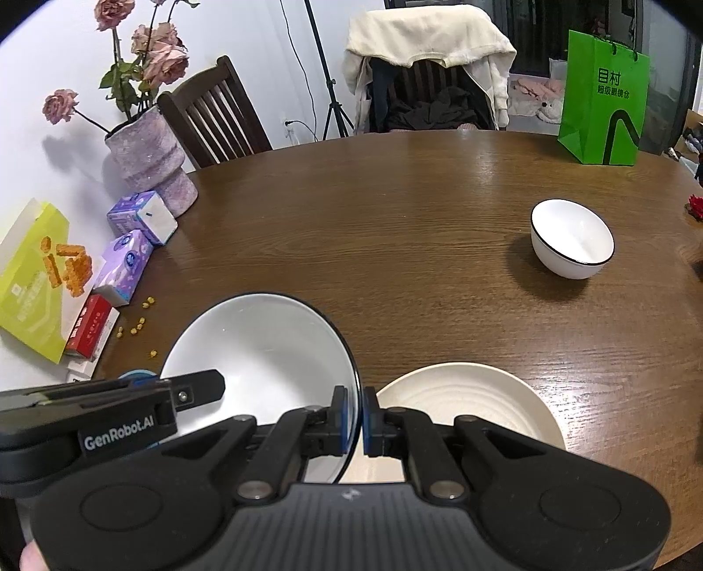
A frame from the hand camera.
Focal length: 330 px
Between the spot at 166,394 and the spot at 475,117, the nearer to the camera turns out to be the spot at 166,394.
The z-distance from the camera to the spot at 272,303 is 153 millimeters.
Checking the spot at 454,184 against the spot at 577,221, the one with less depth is the spot at 577,221.
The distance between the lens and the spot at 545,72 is 2336 millimeters.
